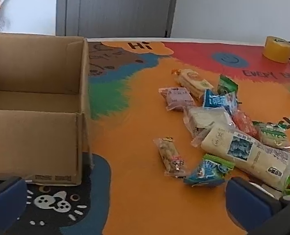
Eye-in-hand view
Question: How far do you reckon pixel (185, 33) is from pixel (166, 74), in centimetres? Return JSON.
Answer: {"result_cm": 155.4}

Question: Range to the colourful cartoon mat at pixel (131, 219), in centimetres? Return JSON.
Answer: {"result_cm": 29.6}

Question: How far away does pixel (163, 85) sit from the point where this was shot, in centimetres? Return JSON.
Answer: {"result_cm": 54.3}

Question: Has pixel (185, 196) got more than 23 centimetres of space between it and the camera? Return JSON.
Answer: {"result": true}

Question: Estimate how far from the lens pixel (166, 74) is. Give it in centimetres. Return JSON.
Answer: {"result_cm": 58.5}

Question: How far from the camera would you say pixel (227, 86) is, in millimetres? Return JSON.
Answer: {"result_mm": 499}

